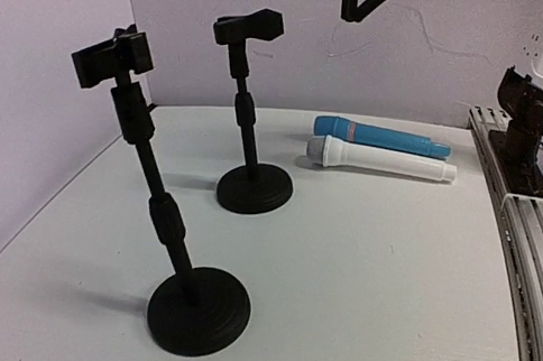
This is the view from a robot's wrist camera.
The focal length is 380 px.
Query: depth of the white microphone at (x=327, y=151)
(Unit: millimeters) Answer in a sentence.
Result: The estimated depth of the white microphone at (x=327, y=151) from the camera is 557 mm.
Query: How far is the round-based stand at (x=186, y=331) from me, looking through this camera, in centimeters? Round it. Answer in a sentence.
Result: The camera is separated from the round-based stand at (x=186, y=331) by 36 cm.
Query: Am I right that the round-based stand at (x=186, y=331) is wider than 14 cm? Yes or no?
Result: No.
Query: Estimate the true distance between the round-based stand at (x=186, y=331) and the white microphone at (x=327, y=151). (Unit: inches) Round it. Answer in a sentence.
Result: In the real scene, the round-based stand at (x=186, y=331) and the white microphone at (x=327, y=151) are separated by 13 in, point to point.
